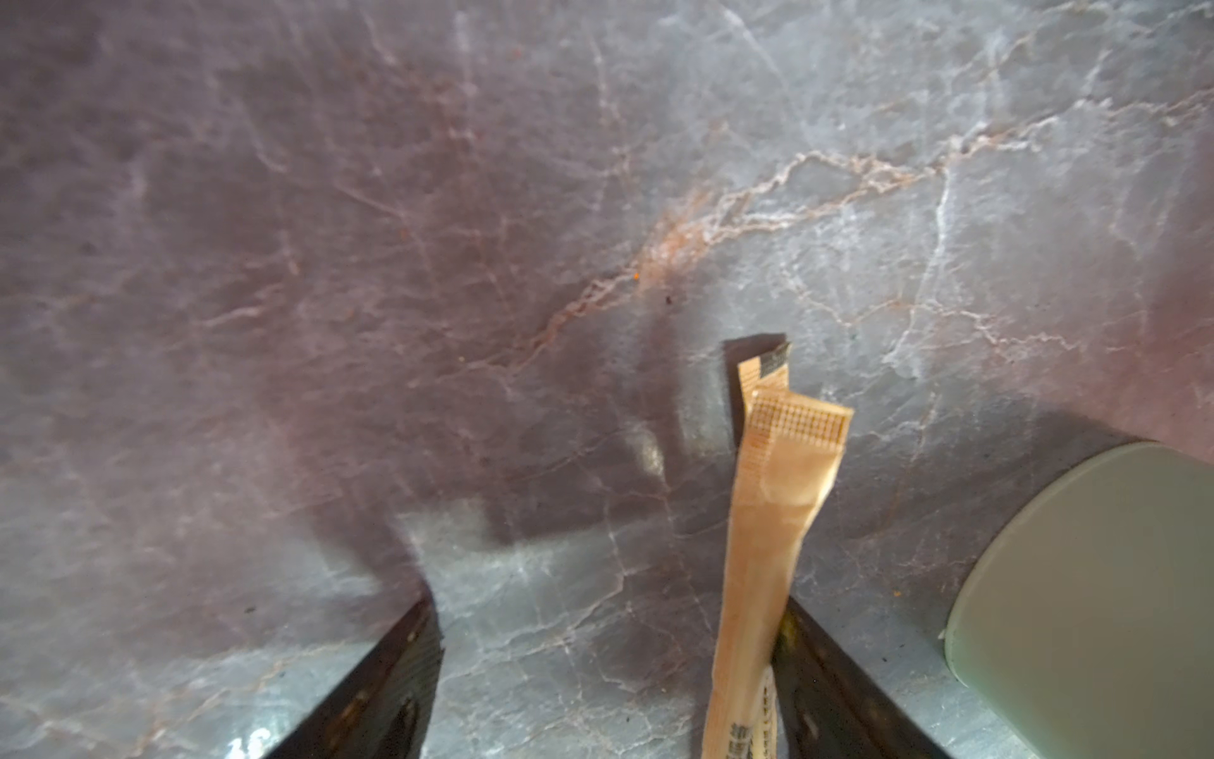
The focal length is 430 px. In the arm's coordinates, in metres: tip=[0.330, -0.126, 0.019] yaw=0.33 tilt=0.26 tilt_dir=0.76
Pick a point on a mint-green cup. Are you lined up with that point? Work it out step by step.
Mint-green cup: pixel (1081, 620)
Going straight down, the gripper lands at: (593, 585)
Offset right in the image ≈ 0.127 m
Offset up in the image ≈ -0.016 m
Image right, in the arm's axes = (cos(yaw), sin(yaw)) = (cos(0.33), sin(0.33)) = (0.946, 0.324)
Image up, in the arm's axes = (-sin(yaw), cos(yaw)) = (-0.324, 0.946)
Move = offset right * image right + offset up * image up = 0.127 * (0.946, 0.324) + (-0.016) * (-0.324, 0.946) = (0.125, 0.026) m
New position = tip + move = (0.330, -0.126) + (0.125, 0.026) = (0.455, -0.100) m
Distance to move = sqrt(0.125^2 + 0.026^2) = 0.128 m
Lined up (within 0.02 m)? 0.128 >= 0.02, so no
